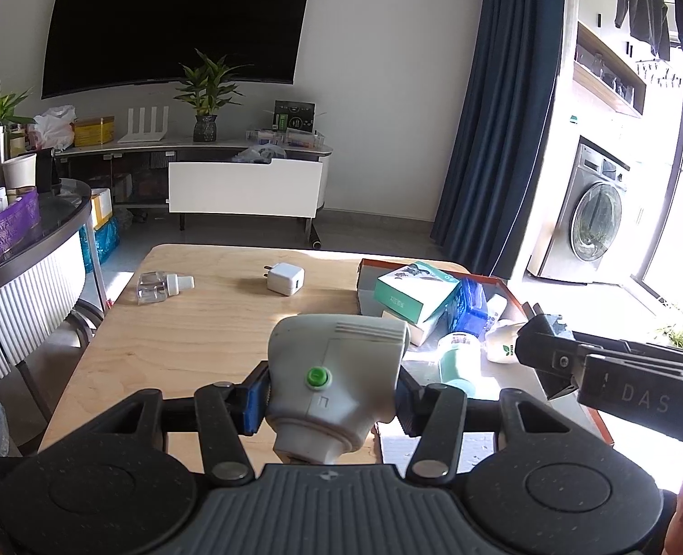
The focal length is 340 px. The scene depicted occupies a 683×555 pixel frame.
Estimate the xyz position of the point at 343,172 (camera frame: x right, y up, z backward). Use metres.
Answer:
(0.010, 0.470, -1.477)

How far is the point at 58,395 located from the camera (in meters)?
0.49

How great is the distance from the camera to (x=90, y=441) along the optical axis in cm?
5.7

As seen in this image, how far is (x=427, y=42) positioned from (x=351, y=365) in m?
1.58

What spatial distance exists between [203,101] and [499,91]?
1.13 m

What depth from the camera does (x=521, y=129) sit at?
3.412 feet

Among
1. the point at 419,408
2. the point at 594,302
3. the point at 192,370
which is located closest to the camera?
the point at 419,408

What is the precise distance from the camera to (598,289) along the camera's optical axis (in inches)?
63.36

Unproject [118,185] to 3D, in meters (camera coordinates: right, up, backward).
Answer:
(-0.846, 0.365, -1.065)

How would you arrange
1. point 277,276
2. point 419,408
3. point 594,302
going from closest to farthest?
1. point 419,408
2. point 277,276
3. point 594,302

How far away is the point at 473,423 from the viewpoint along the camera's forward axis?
0.295ft

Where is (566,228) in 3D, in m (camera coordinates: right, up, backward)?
(1.072, 0.249, -1.358)

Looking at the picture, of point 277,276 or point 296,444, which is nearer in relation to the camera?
point 296,444

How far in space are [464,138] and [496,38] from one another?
0.50m

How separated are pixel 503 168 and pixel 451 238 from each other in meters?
0.40

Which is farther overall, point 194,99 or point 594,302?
point 594,302

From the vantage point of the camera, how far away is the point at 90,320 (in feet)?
2.35

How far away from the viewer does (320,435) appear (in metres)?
0.11

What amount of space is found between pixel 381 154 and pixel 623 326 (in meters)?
1.53

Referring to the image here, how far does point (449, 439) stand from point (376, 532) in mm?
34

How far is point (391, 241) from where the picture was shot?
1503 millimetres

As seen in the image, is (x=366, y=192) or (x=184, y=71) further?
(x=366, y=192)

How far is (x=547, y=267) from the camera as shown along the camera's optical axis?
145.0 cm
